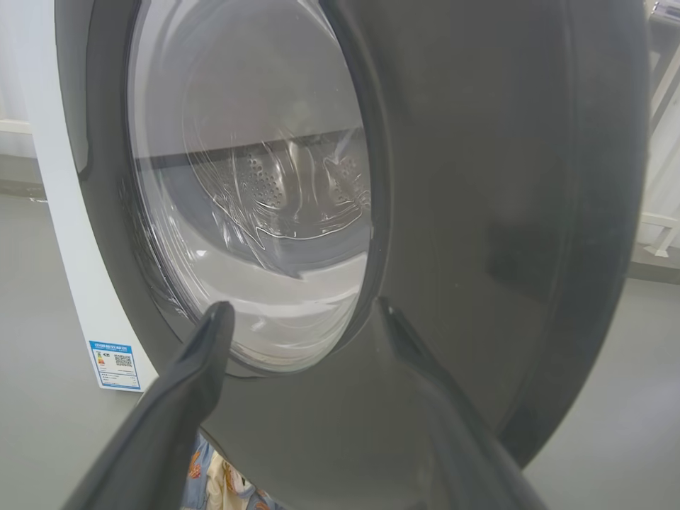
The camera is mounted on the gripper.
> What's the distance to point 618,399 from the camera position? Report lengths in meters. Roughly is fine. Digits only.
0.80
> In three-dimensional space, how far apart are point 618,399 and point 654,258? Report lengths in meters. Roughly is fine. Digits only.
0.80
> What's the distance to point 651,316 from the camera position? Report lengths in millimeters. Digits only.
1149
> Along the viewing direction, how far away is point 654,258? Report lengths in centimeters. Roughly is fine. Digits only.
132
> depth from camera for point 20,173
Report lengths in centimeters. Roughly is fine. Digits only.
108
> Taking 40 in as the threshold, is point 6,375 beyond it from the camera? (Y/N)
N
